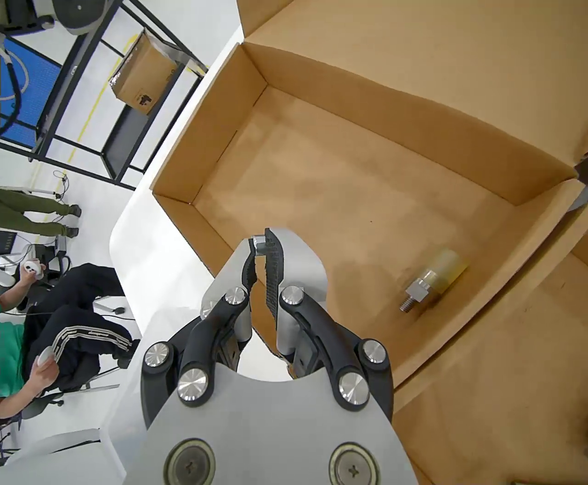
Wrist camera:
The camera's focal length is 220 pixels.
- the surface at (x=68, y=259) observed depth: 219.1 centimetres
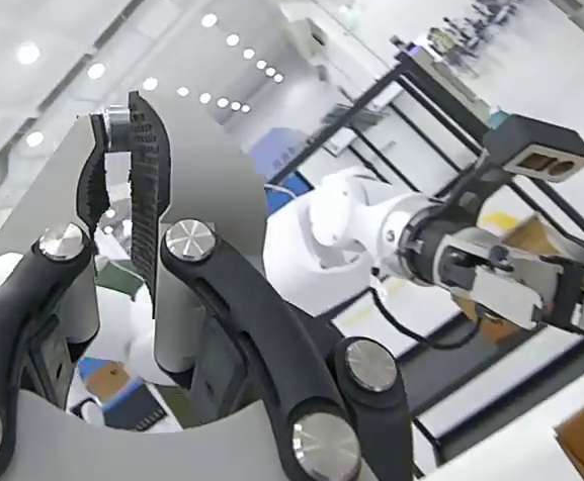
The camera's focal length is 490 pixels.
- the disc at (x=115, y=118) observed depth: 11.5 centimetres
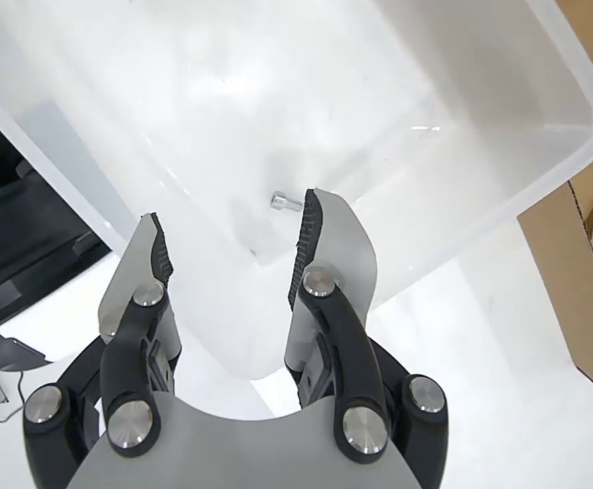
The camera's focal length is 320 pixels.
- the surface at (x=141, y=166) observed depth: 21.6 centimetres
